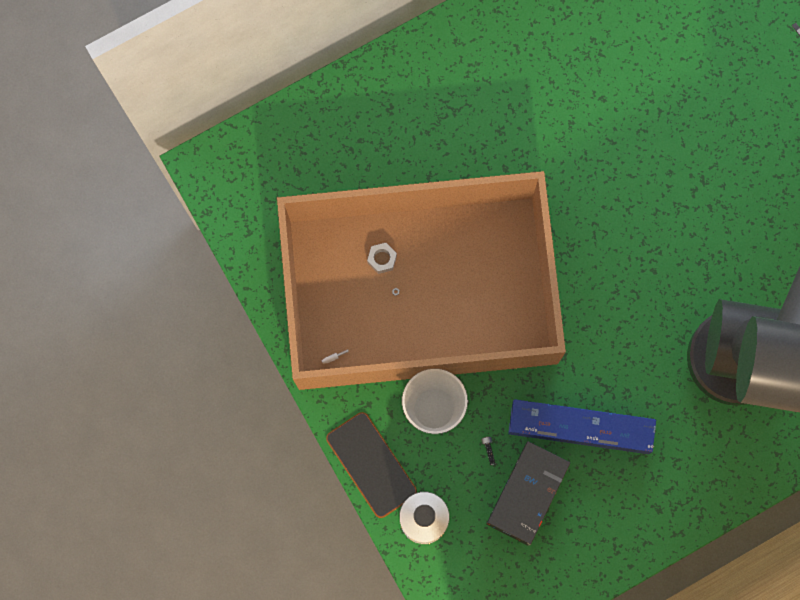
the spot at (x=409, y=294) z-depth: 230 cm.
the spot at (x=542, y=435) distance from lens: 223 cm.
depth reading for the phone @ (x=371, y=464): 225 cm.
